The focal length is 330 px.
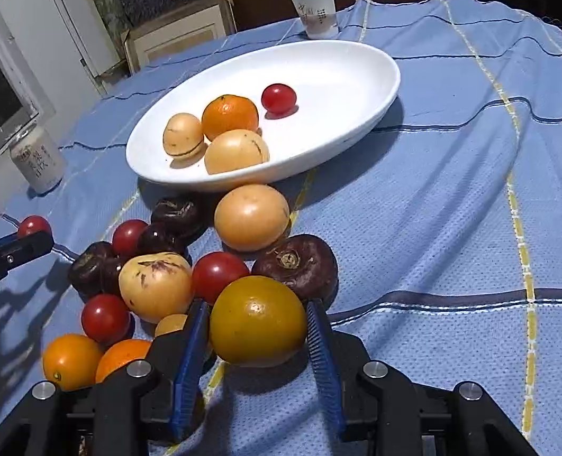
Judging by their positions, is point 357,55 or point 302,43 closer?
point 357,55

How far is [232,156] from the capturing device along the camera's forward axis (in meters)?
0.200

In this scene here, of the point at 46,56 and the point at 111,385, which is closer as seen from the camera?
the point at 111,385

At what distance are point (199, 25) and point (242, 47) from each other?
945mm

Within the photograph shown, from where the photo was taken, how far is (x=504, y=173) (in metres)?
0.167

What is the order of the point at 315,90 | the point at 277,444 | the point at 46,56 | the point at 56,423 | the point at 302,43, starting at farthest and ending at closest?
the point at 46,56 > the point at 302,43 > the point at 315,90 > the point at 277,444 > the point at 56,423

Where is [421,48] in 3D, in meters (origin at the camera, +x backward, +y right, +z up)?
(-0.339, 0.181, 0.225)

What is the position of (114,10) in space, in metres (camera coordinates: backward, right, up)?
(-1.301, -0.877, 1.188)

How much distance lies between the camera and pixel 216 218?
189 mm

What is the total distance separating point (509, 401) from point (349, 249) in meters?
0.116

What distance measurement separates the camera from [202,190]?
0.207m

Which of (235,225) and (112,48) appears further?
(112,48)

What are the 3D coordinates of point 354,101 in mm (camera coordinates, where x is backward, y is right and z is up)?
(-266, 66, 110)

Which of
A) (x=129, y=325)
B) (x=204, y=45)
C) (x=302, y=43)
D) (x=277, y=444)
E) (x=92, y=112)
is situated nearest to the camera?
(x=277, y=444)

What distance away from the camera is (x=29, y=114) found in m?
1.097

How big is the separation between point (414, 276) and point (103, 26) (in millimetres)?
1843

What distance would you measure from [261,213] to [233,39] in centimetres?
60.3

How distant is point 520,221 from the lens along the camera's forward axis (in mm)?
149

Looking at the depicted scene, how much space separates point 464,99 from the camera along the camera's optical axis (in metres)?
0.241

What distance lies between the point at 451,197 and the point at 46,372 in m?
0.244

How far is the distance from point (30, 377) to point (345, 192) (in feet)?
0.842

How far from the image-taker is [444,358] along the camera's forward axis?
0.390ft

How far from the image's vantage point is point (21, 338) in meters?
0.191
